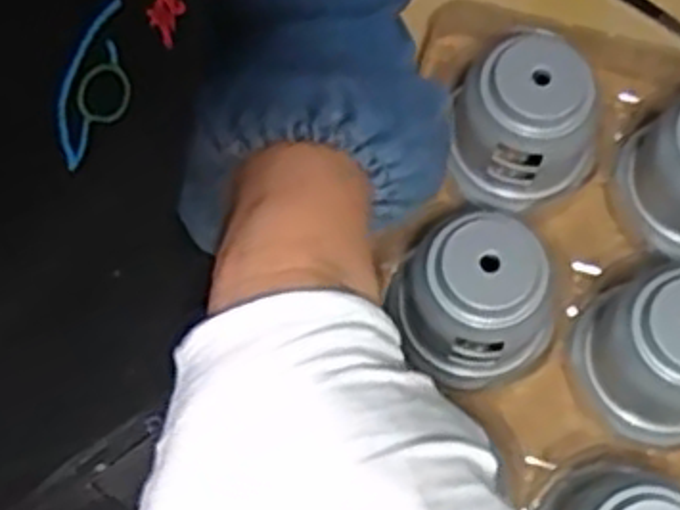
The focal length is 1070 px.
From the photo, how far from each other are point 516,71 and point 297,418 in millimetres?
319

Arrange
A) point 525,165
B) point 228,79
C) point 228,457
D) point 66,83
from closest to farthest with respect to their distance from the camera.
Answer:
point 66,83, point 228,457, point 228,79, point 525,165

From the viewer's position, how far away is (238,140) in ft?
1.094

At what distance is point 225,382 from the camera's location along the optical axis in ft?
0.963

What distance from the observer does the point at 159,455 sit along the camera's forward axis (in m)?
0.292

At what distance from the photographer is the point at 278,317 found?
294 mm

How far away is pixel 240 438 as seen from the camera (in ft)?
0.938

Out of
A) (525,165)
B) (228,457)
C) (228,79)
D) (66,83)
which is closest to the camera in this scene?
(66,83)

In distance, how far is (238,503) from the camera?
11.01 inches

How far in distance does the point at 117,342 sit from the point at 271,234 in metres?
0.088

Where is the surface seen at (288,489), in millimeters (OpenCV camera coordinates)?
(-13, 60, 276)

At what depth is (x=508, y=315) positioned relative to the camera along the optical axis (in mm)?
515

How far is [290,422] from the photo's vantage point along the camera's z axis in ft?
0.925

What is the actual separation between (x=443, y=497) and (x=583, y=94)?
335mm

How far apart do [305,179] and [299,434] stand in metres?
0.086

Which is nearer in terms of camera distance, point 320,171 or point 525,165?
point 320,171

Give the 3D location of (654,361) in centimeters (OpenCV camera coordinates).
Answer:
(15.0, 5.1, 50.7)

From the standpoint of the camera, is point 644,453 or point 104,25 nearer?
point 104,25

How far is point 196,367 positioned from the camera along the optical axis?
0.984 feet

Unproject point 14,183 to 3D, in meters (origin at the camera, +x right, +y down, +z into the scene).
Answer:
(-0.078, -0.017, 0.258)

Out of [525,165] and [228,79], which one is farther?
[525,165]

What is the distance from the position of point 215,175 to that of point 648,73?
378 mm

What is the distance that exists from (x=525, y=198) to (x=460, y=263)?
103 millimetres
